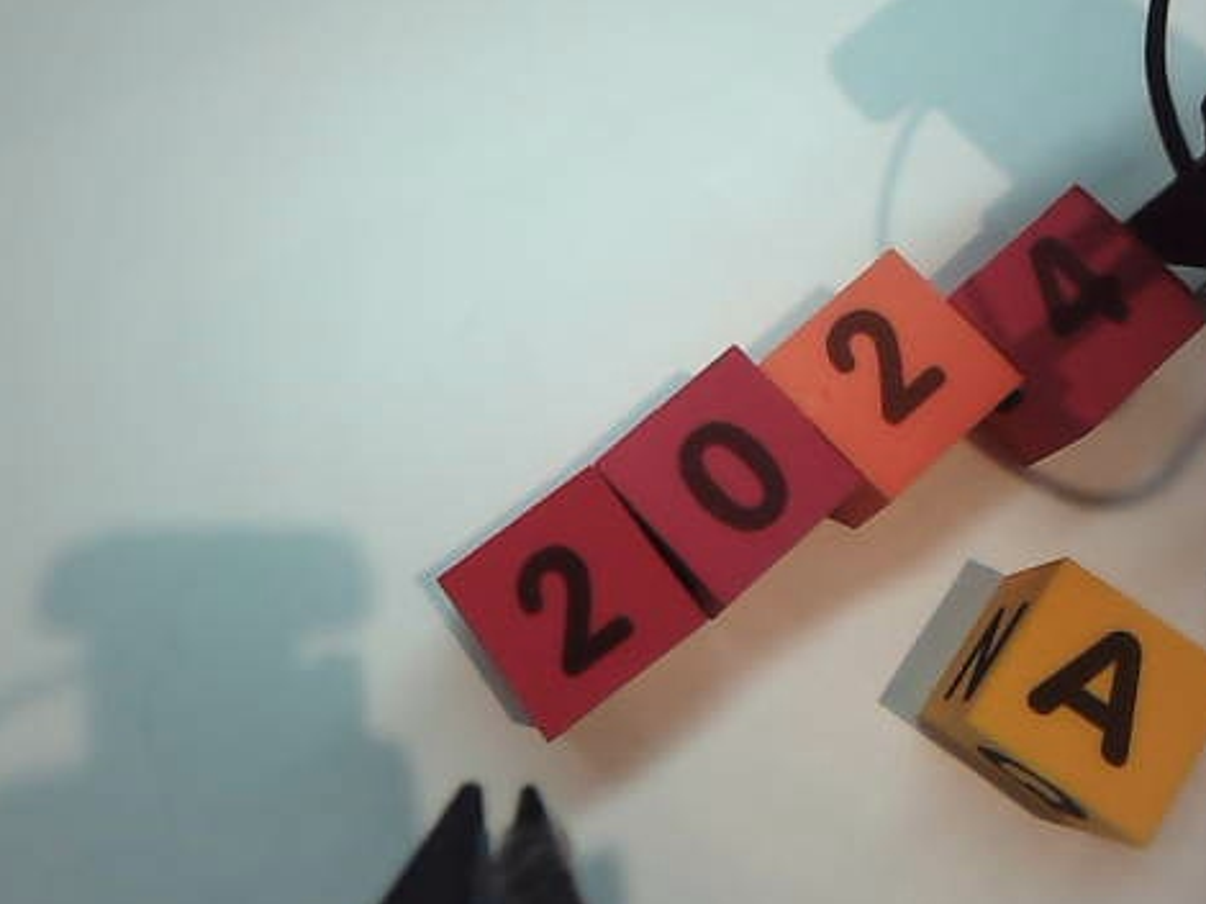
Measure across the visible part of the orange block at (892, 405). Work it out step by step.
Physical size ~ 4.9 cm
Opposite edges: (813, 316), (937, 456)
Size in the image = sqrt((937 - 813)**2 + (456 - 316)**2) = 187 px
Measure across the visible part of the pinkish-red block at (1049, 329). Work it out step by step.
Physical size ~ 5.0 cm
Opposite edges: (986, 264), (1120, 403)
Size in the image = sqrt((1120 - 986)**2 + (403 - 264)**2) = 193 px
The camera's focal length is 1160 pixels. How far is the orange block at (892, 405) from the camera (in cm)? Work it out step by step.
Distance from the camera = focal length * physical size / size in the image = 1160 * 4.9 / 187 = 30.4 cm
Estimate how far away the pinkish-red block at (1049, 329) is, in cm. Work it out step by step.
Distance from the camera = focal length * physical size / size in the image = 1160 * 5.0 / 193 = 30.1 cm
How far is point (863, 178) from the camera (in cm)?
38.0
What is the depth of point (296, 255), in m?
0.379
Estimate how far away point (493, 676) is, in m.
0.342
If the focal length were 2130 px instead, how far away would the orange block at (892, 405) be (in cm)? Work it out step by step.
Distance from the camera = focal length * physical size / size in the image = 2130 * 4.9 / 187 = 55.8 cm
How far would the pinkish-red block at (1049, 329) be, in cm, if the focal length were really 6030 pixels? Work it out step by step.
Distance from the camera = focal length * physical size / size in the image = 6030 * 5.0 / 193 = 156.2 cm
